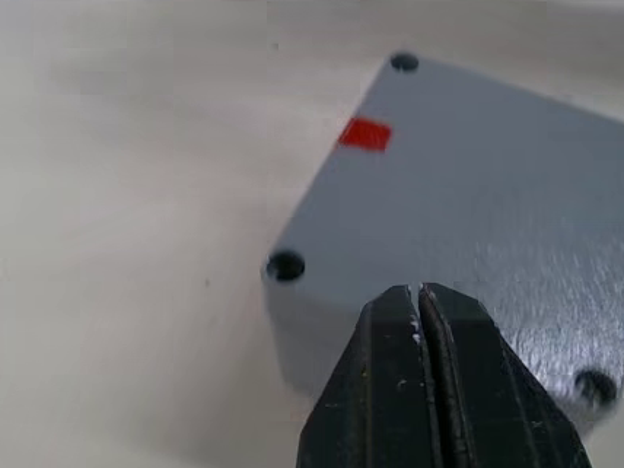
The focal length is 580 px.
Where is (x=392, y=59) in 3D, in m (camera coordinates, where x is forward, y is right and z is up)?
(0.149, 0.021, 0.045)

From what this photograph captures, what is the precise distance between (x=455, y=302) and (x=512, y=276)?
3.2cm

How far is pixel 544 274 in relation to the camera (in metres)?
0.112

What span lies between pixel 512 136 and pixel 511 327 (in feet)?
0.165

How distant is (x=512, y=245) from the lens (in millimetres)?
116

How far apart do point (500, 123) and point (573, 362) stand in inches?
2.40

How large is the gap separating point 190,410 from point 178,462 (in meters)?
0.013

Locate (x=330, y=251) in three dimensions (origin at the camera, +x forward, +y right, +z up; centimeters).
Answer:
(11.4, 0.4, -0.4)

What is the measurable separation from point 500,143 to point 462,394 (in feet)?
0.272

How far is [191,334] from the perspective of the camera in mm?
161

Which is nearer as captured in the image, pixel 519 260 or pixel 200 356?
pixel 519 260

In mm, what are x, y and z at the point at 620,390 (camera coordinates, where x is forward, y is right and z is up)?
(98, 56, -28)

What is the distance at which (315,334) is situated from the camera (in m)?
0.118

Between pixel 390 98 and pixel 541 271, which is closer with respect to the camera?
pixel 541 271

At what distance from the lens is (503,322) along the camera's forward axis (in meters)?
0.105

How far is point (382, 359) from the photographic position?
2.76 inches

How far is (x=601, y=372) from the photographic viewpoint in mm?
100

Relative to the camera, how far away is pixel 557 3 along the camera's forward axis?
253 mm

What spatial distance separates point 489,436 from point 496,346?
1.5 centimetres

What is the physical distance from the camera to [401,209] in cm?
12.1

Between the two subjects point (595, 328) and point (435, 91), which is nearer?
point (595, 328)
